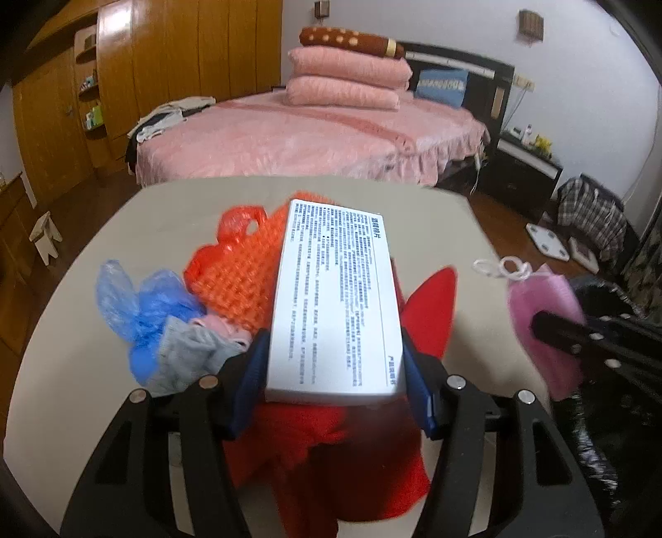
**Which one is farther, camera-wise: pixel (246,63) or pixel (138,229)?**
Pixel (246,63)

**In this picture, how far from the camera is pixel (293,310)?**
101 millimetres

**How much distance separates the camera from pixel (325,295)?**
108 millimetres

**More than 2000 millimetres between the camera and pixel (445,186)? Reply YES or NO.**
NO

